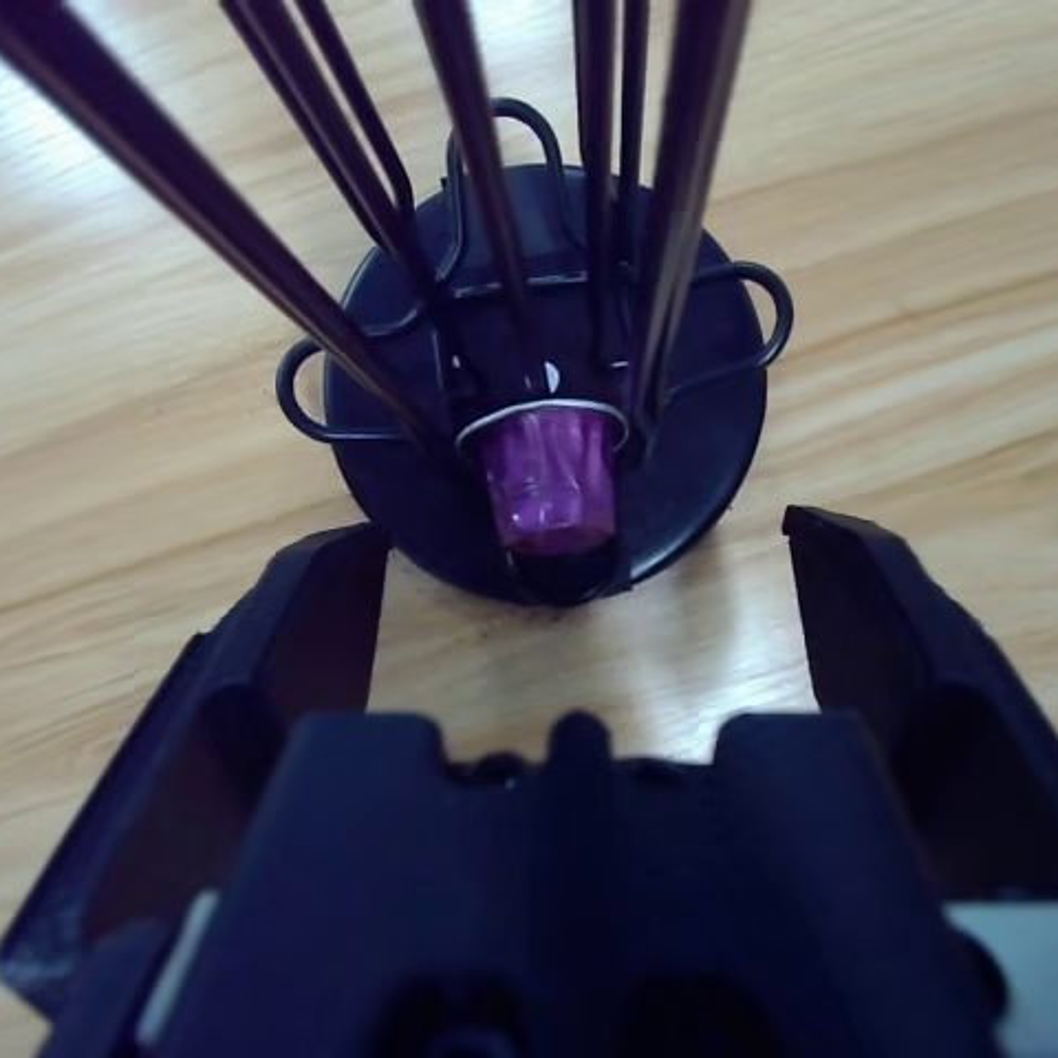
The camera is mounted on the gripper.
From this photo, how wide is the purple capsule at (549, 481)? 1.0 inches
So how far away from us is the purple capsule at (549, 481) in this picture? 5.1 inches
